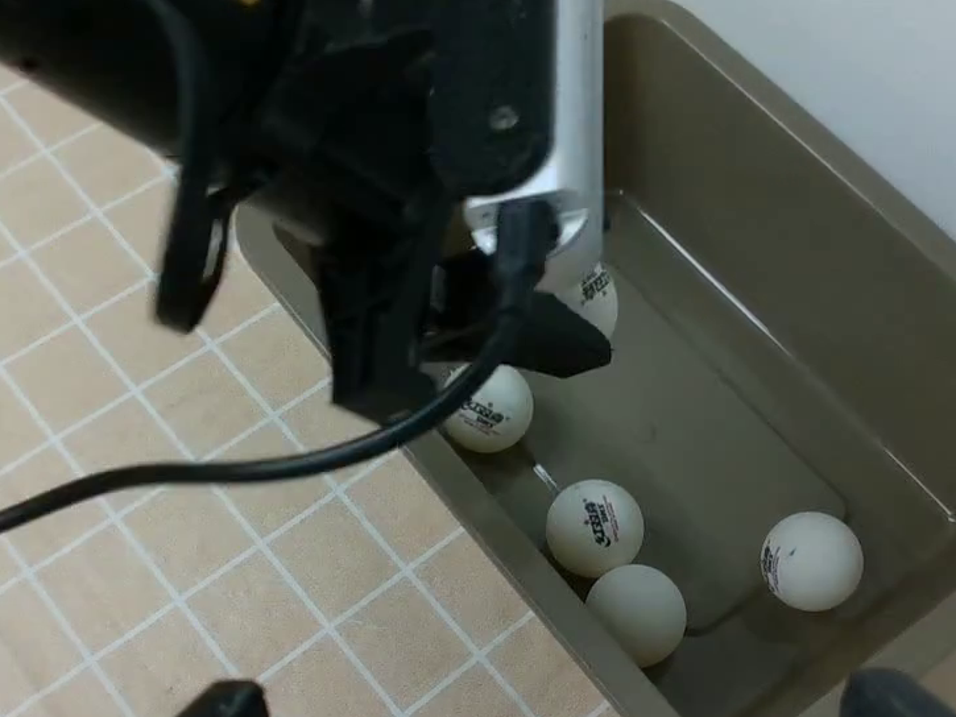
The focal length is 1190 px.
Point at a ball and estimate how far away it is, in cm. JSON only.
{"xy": [812, 550], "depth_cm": 46.8}
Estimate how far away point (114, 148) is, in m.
0.593
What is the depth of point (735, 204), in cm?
54.1
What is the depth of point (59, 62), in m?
0.227
